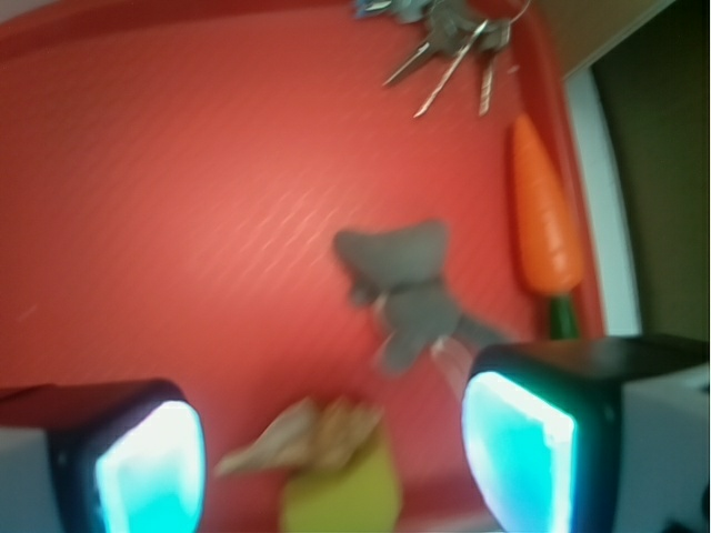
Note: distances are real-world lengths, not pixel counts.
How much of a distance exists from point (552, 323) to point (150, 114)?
0.235 metres

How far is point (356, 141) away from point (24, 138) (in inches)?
7.05

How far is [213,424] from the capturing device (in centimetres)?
18.1

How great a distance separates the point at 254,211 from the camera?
188 millimetres

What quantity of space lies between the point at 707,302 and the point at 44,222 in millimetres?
352

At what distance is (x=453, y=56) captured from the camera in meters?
0.196

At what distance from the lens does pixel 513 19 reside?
0.625 feet

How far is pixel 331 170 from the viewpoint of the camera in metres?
0.192

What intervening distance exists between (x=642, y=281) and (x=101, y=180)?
0.313 m

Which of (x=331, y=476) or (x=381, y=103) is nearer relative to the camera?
(x=331, y=476)

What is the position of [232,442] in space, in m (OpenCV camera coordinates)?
(-0.053, 0.086, 0.181)

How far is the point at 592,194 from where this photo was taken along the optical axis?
21.0 cm

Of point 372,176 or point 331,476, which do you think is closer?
point 331,476

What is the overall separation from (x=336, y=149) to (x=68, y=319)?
16.3 cm

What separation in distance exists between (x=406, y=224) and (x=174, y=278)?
0.121m

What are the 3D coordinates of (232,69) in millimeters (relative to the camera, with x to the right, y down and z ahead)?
(-56, -109, 191)

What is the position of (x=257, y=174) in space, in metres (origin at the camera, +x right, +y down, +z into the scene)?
(-0.042, -0.050, 0.189)

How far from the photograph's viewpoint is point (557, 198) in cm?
17.7

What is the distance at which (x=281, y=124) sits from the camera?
191mm

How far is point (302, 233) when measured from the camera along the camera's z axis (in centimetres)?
18.9
